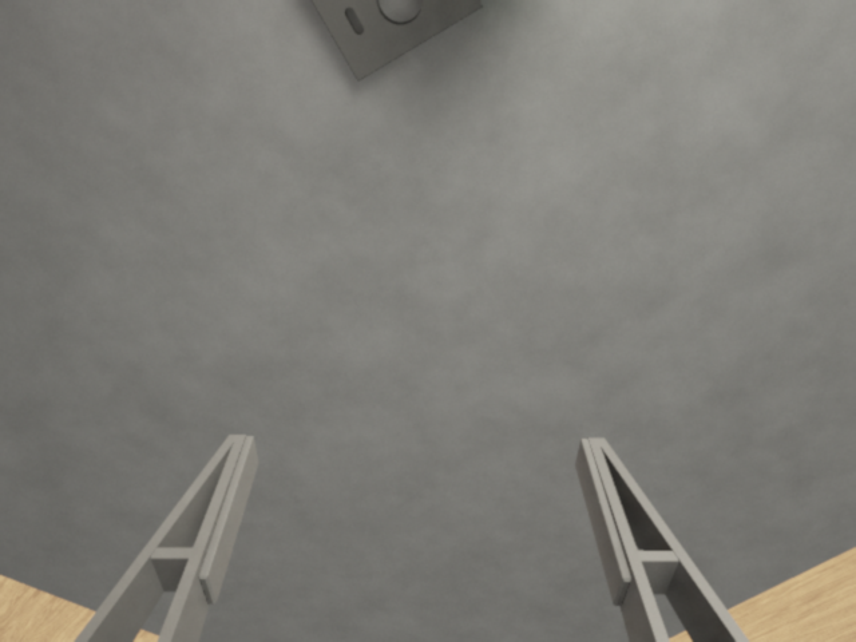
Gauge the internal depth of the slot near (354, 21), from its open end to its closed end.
0.6 centimeters
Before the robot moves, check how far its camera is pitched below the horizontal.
56 degrees
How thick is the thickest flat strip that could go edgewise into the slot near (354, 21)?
0.6 centimeters
